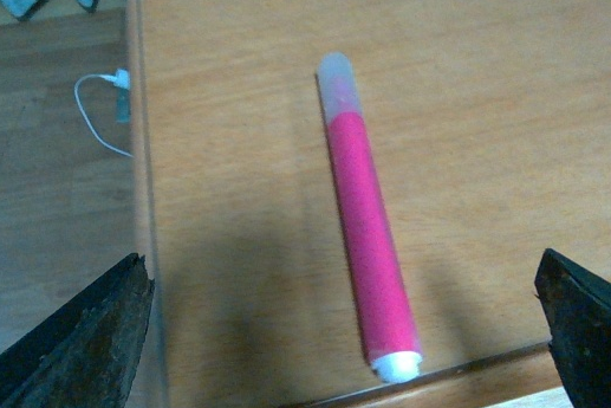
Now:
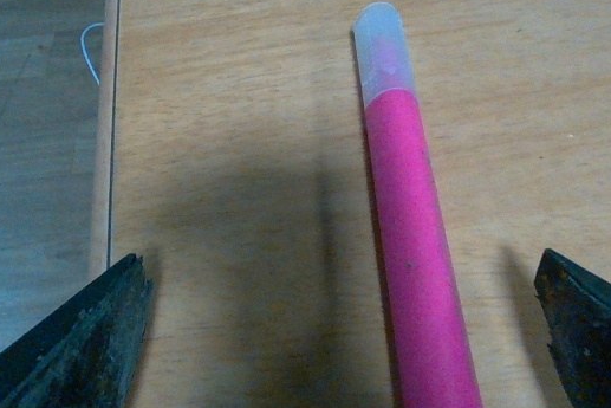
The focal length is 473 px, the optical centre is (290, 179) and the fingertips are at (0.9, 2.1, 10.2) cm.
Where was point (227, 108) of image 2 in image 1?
[229, 132]
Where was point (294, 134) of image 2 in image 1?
[279, 147]
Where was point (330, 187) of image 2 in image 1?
[305, 181]
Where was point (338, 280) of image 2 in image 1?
[314, 241]
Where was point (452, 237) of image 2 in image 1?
[390, 207]
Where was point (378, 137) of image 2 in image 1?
[337, 145]
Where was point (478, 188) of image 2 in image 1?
[408, 176]
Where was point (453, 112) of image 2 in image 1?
[390, 126]
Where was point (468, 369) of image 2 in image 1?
[402, 286]
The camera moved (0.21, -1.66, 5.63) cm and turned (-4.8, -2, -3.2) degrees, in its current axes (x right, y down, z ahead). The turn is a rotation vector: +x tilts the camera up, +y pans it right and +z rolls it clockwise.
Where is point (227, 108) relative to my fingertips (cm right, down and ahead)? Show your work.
Match in image 1: (229, 132)
Lens distortion: small
Without the rotation = (229, 132) rotated by (4.8, 2, 3.2) degrees = (249, 89)
Parallax in x = 249 - 227 = 22 px
Pixels from centre = 249 - 290 = -41 px
Depth = (focal length * move right - pixels from centre * move ahead) / parallax = (473 * 0.21 - (-41) * 5.63) / 22 = (99.33 - (-230.83)) / 22 = 330.16 / 22 = 15.0 cm
Right of the camera = (x - centre x) * depth / focal length = (227 - 290) * 15.0 / 473 = -2.0 cm
Down from the camera = (y - centre y) * depth / focal length = (108 - 179) * 15.0 / 473 = -2.3 cm
Offset = (right, down, depth) - fingertips = (-2.0, -2.3, 15.0) - (0.9, 2.1, 10.2) = (-2.9, -4.4, 4.8) cm
Is that point where the fingertips would close? no
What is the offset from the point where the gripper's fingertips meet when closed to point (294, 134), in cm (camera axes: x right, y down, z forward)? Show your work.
Match in image 1: (279, 147)
Lens distortion: small
Without the rotation = (279, 147) rotated by (4.8, 2, 3.2) degrees = (298, 107)
Parallax in y = 107 - 134 = -27 px
Pixels from centre = 107 - 179 = -72 px
Depth = (focal length * move down - pixels from centre * move ahead) / parallax = (473 * (-1.66) - (-72) * 5.63) / (-27) = (-785.18 - (-405.36)) / (-27) = -379.82 / (-27) = 14.1 cm
Right of the camera = (x - centre x) * depth / focal length = (294 - 290) * 14.1 / 473 = 0.1 cm
Down from the camera = (y - centre y) * depth / focal length = (134 - 179) * 14.1 / 473 = -1.3 cm
Offset = (right, down, depth) - fingertips = (0.1, -1.3, 14.1) - (0.9, 2.1, 10.2) = (-0.8, -3.4, 3.9) cm
Is that point where the fingertips would close? no
